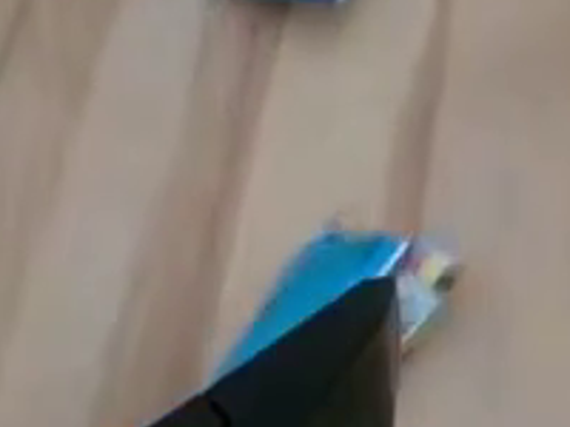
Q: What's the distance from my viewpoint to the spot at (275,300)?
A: Its depth is about 23.0 cm.
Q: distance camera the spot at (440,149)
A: About 25.0 cm.
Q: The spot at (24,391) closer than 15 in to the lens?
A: yes
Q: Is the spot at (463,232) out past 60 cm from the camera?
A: no
